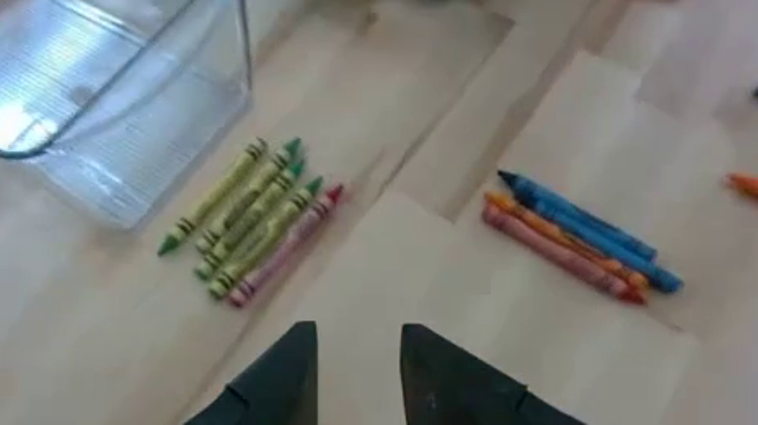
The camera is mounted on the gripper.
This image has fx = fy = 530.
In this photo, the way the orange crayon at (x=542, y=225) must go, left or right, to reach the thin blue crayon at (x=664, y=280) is right.
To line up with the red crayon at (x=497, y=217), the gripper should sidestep right.
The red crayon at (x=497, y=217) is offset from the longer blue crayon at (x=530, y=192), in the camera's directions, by 0.8 in to the left, 0.5 in down and 0.1 in back.
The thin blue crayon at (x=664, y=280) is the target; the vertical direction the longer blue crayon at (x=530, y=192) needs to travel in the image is down.
